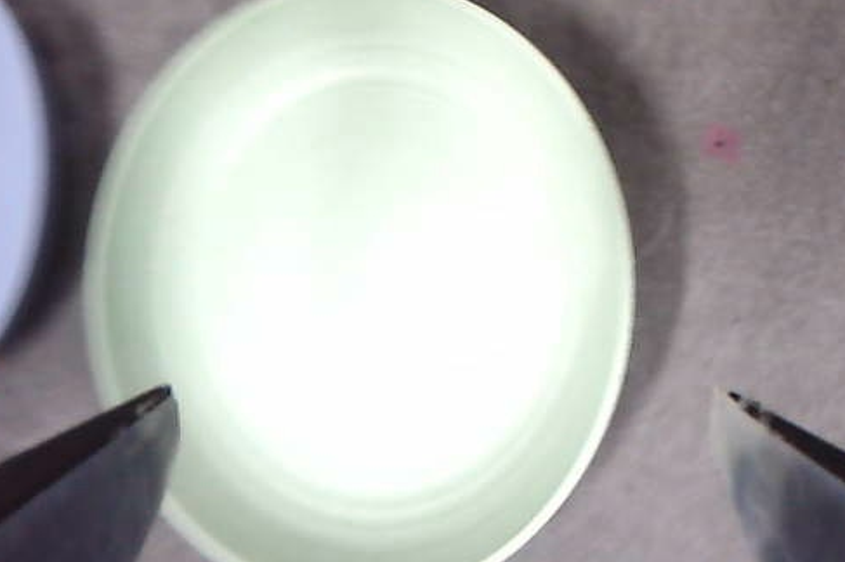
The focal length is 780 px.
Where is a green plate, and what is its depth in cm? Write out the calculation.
Position in the image: (358, 243)
Endpoints: (215, 26), (510, 552)
Size in pixels = √((510 - 215)² + (552 - 26)²) = 603 px
Physical size ≈ 20.1 cm
Depth = focal length · physical size / size in pixels = 780 · 20.1 / 603 = 26.0 cm
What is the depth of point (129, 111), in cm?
32.1
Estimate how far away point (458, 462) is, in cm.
26.4
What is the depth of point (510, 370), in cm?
25.7
